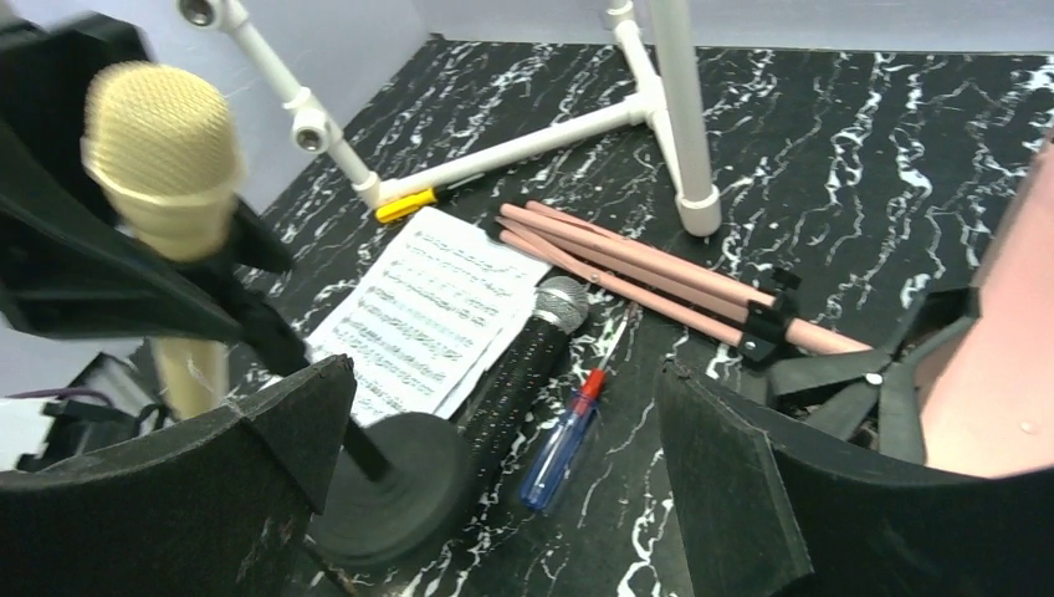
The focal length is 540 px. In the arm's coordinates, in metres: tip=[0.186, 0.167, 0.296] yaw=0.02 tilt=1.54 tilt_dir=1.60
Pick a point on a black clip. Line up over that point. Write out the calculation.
Black clip: at (769, 317)
Where the gripper would land: (665, 572)
Error right in the picture: about 0.109 m
Error up in the picture: about 0.153 m
Picture right, in the arm's axes = (cos(yaw), sin(yaw)) = (cos(0.02), sin(0.02)) = (1.000, 0.020)
Picture up, in the arm's axes = (-sin(yaw), cos(yaw)) = (-0.020, 1.000)
Move = error right * picture right + error up * picture up = 0.109 * (1.000, 0.020) + 0.153 * (-0.020, 1.000) = (0.106, 0.155) m
Goal = tip + move = (0.186, 0.167) + (0.106, 0.155) = (0.292, 0.322) m
Distance to move = sqrt(0.106^2 + 0.155^2) = 0.188 m
Lined up before the move (within 0.02 m)? 0.188 >= 0.02, so no
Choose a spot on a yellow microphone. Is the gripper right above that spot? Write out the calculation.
Yellow microphone: at (159, 152)
Where the gripper would land: (665, 572)
Error right in the picture: about -0.101 m
Error up in the picture: about 0.074 m
Picture right, in the arm's axes = (cos(yaw), sin(yaw)) = (cos(0.02), sin(0.02)) = (1.000, 0.020)
Picture up, in the arm's axes = (-sin(yaw), cos(yaw)) = (-0.020, 1.000)
Move = error right * picture right + error up * picture up = -0.101 * (1.000, 0.020) + 0.074 * (-0.020, 1.000) = (-0.102, 0.072) m
Goal = tip + move = (0.186, 0.167) + (-0.102, 0.072) = (0.084, 0.239) m
Distance to move = sqrt((-0.102)^2 + 0.072^2) = 0.125 m
Lined up (within 0.02 m)? 0.125 >= 0.02, so no
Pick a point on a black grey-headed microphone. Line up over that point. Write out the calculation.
Black grey-headed microphone: at (517, 379)
Where the gripper would land: (665, 572)
Error right in the picture: about -0.093 m
Error up in the picture: about 0.150 m
Picture right, in the arm's axes = (cos(yaw), sin(yaw)) = (cos(0.02), sin(0.02)) = (1.000, 0.020)
Picture up, in the arm's axes = (-sin(yaw), cos(yaw)) = (-0.020, 1.000)
Move = error right * picture right + error up * picture up = -0.093 * (1.000, 0.020) + 0.150 * (-0.020, 1.000) = (-0.096, 0.148) m
Goal = tip + move = (0.186, 0.167) + (-0.096, 0.148) = (0.090, 0.315) m
Distance to move = sqrt((-0.096)^2 + 0.148^2) = 0.176 m
Lined up before the move (within 0.02 m)? 0.176 >= 0.02, so no
